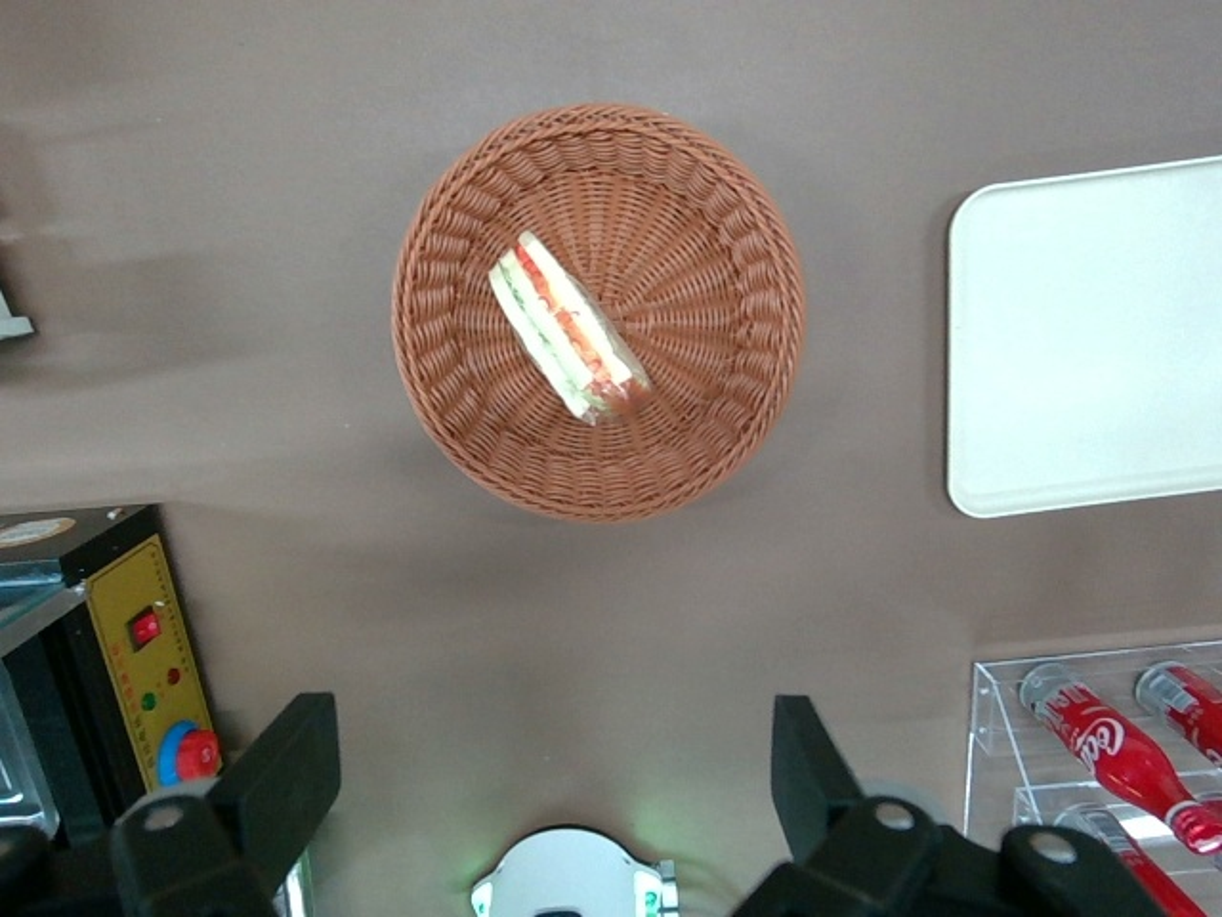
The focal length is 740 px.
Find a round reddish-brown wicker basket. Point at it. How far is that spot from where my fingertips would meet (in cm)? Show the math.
Where the fingertips would meet: pixel (561, 705), depth ≈ 16.3 cm
Round reddish-brown wicker basket: pixel (707, 249), depth ≈ 55.3 cm
Forward = object depth - fingertip depth = 55.3 - 16.3 = 39.0 cm
Right of the fingertips ≈ 8.0 cm
Down from the fingertips ≈ -21.6 cm
Distance = √(forward² + right² + down²) = √(39.0² + 8.0² + (-21.6)²) = 45.3 cm
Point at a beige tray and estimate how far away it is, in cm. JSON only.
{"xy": [1089, 344], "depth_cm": 59.0}
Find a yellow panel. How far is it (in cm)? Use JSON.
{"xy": [115, 648], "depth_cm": 55.3}
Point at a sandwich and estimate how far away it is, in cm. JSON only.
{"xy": [569, 329], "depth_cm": 48.4}
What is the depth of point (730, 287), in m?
0.561
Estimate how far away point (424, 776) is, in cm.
70.5
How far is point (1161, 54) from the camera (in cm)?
53.1
